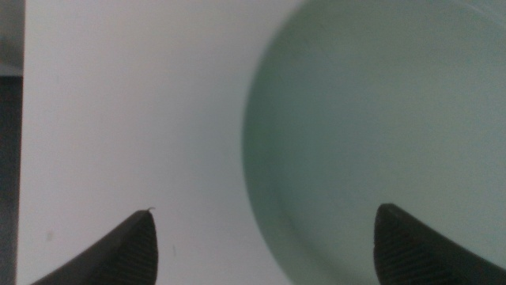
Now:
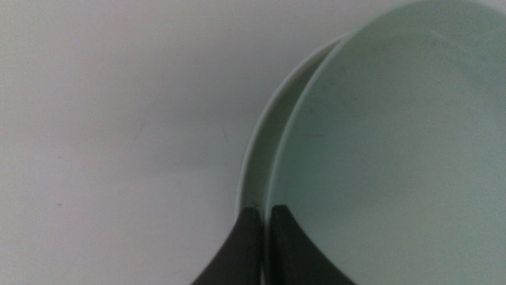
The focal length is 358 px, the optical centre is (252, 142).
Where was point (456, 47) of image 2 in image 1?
out of view
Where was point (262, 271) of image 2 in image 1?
on the gripper
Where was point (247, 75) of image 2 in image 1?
out of view
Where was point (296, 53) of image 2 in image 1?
out of view
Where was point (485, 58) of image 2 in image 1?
out of view
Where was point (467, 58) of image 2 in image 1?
out of view
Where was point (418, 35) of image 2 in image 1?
out of view
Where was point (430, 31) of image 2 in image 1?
out of view
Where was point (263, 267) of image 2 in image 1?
on the gripper
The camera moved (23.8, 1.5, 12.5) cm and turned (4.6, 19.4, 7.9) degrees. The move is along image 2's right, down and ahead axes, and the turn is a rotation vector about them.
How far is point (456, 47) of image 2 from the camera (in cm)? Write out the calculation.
Same point in image 1: out of view, so can't triangulate
Depth by eye ~ 16.7 cm
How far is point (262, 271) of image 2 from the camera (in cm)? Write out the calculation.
Same point in image 1: it moves with the camera, so can't triangulate
Depth by eye ~ 11.2 cm
